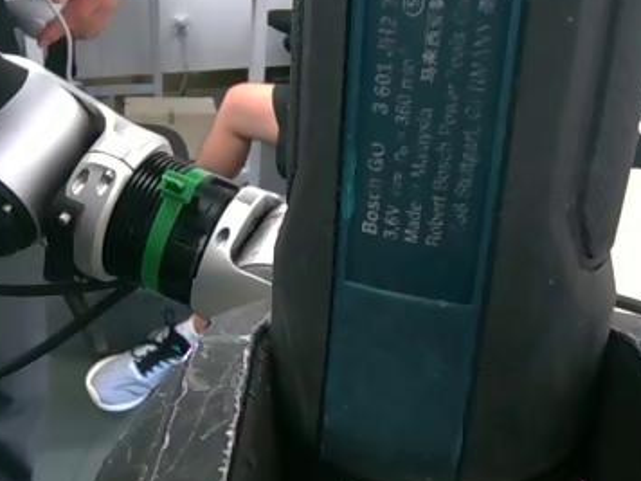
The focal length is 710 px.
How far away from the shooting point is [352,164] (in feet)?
0.21

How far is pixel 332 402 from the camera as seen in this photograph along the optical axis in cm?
7.2

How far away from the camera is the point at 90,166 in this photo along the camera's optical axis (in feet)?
0.93

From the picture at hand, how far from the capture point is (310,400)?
0.242ft

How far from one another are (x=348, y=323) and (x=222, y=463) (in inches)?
0.68

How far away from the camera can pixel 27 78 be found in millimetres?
283

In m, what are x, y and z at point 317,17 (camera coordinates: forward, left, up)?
(0.064, 0.000, 0.020)

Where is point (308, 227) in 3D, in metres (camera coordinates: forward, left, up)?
(0.068, 0.001, 0.001)

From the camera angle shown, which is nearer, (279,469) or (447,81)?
(447,81)

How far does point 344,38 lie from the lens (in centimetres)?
6.3

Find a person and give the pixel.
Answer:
(9, 265)

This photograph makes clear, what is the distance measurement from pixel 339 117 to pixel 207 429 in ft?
0.10

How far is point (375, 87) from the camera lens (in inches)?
2.45

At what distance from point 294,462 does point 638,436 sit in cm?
3.6

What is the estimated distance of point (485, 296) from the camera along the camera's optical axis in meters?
0.06
